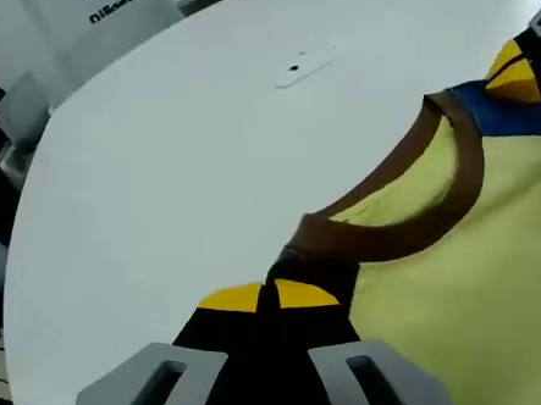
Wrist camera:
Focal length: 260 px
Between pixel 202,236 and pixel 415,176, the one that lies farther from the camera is pixel 202,236.
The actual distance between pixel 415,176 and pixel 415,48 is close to 19 cm.
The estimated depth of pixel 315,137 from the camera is 19 cm.
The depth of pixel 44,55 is 116 cm.
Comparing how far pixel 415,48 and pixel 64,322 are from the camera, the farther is pixel 415,48.
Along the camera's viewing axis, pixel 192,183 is 20 cm out.
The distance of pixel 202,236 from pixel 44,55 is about 223 cm.
